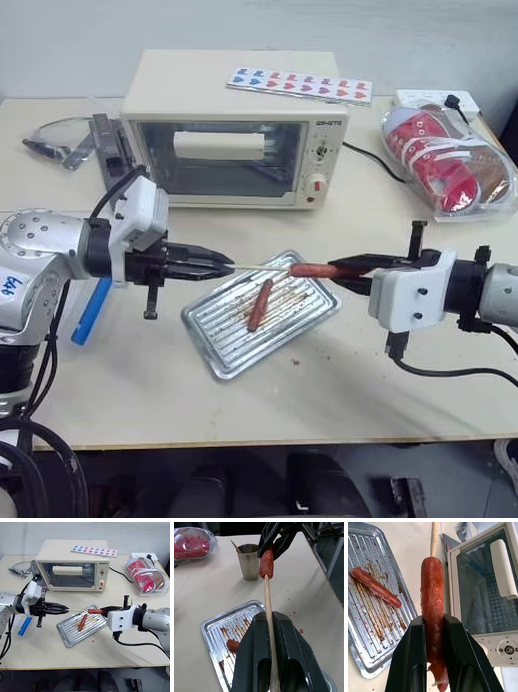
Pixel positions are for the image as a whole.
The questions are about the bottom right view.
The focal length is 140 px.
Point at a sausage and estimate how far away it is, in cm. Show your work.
Pixel: (431, 592)
Opposite edges: (430, 556), (436, 685)
Size in the image = √((436 - 430)² + (685 - 556)²) = 129 px
Real size ≈ 8.4 cm
Distance = focal length · real size / size in the image = 140 · 8.4 / 129 = 9.1 cm
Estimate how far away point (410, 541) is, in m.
0.326
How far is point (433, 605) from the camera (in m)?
0.086
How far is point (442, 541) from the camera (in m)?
0.448
